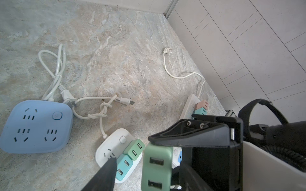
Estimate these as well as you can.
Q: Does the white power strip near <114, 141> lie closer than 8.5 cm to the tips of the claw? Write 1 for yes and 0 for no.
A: 0
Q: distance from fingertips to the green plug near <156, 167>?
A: 9 mm from the fingertips.
